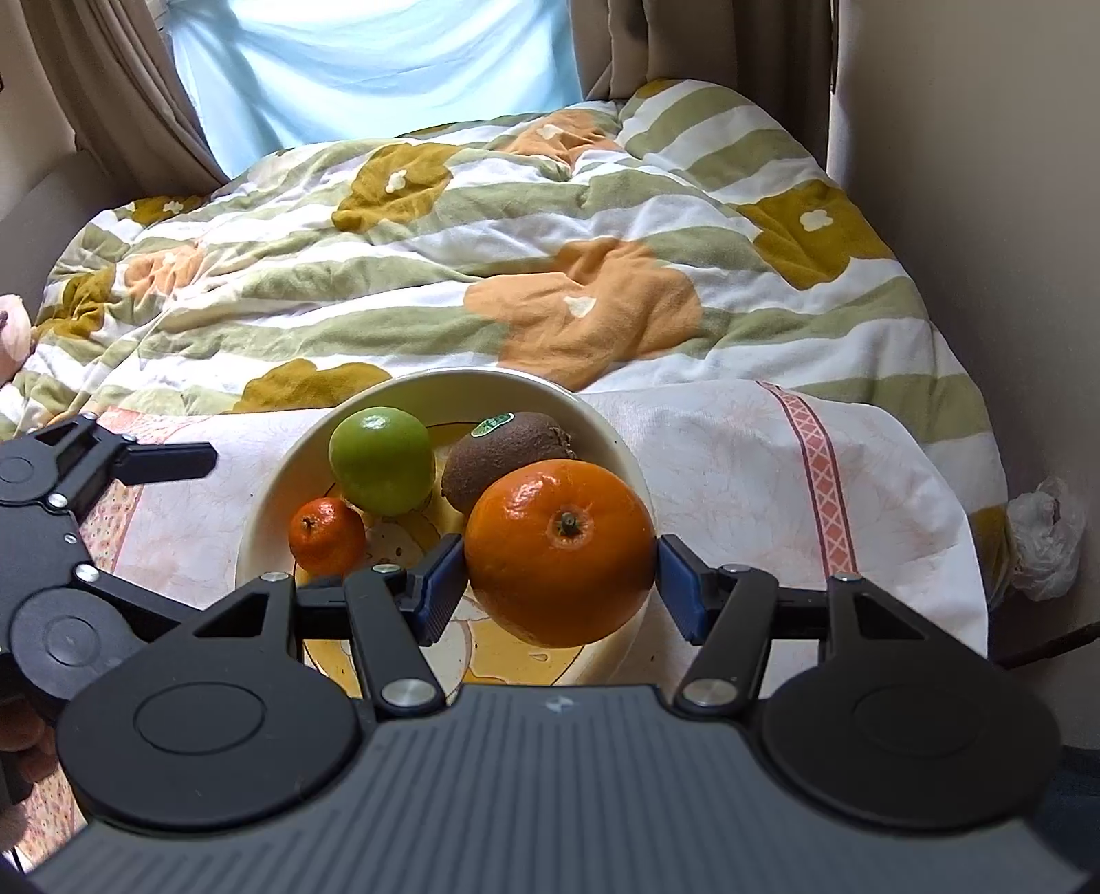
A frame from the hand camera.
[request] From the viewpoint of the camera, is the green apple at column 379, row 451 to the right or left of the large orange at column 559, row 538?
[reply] left
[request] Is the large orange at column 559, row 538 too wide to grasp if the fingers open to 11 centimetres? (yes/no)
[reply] No.
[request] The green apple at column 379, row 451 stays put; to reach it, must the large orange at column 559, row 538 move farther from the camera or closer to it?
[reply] farther
